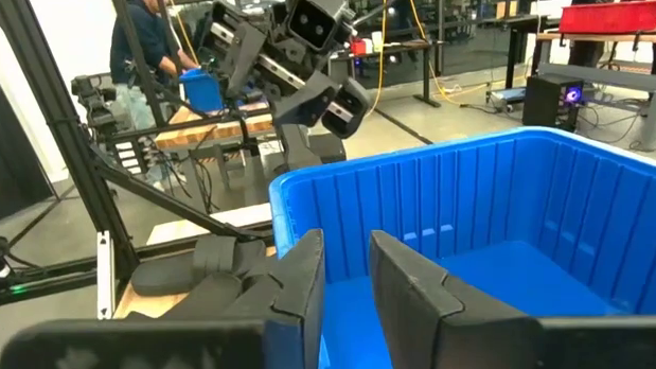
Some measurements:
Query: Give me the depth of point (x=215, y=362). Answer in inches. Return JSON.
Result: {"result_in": 1.4}
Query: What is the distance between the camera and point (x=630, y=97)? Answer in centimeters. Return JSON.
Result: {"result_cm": 298.8}
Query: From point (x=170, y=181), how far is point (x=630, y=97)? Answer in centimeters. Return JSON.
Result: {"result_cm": 370.7}
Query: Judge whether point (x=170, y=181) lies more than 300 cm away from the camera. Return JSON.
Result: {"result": false}
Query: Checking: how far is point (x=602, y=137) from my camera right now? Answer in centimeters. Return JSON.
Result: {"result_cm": 291.5}
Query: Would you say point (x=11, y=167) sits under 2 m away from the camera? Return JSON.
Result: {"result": false}
